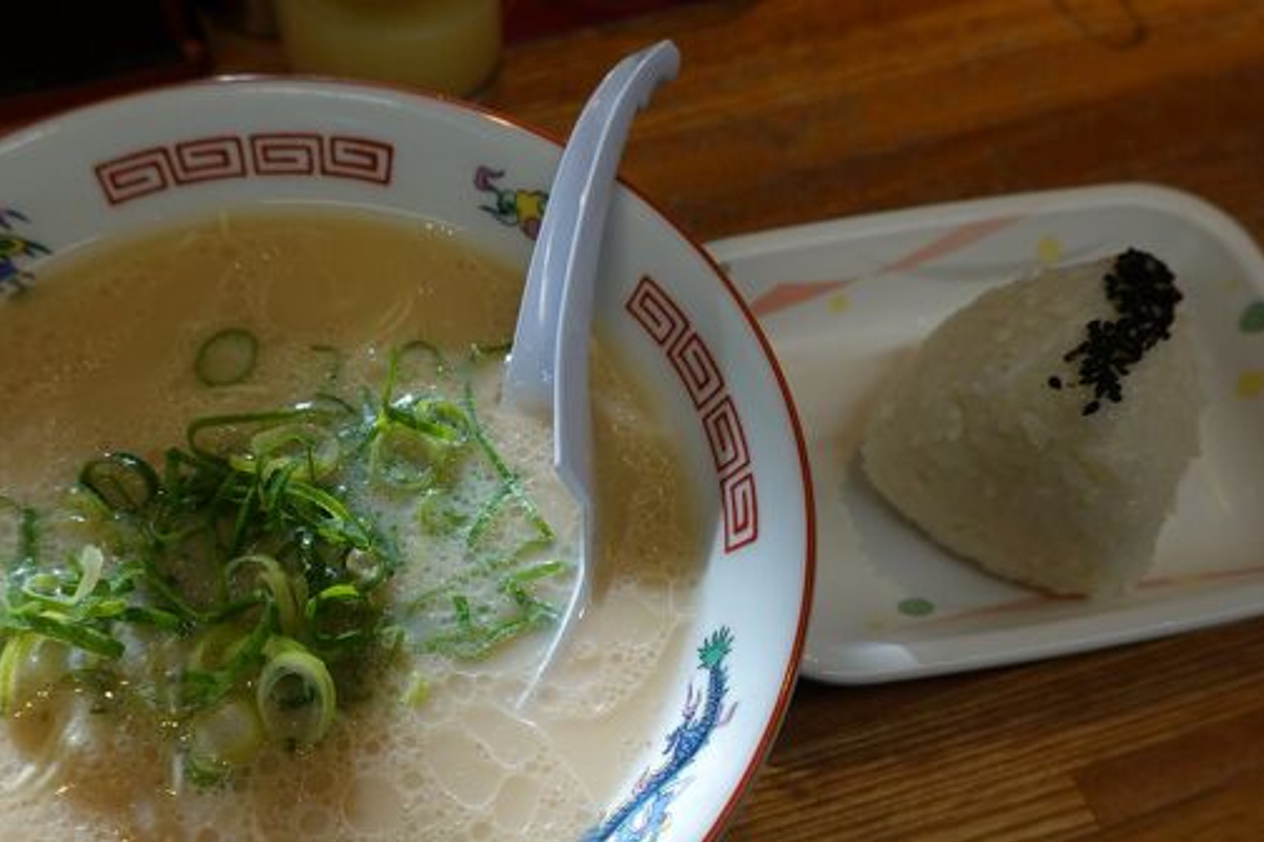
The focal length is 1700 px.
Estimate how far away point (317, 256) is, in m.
0.351
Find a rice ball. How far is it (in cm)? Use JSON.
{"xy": [1047, 427], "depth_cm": 34.9}
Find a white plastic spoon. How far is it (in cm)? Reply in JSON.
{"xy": [573, 296], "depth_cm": 31.7}
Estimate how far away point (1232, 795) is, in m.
0.326
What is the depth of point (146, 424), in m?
0.332
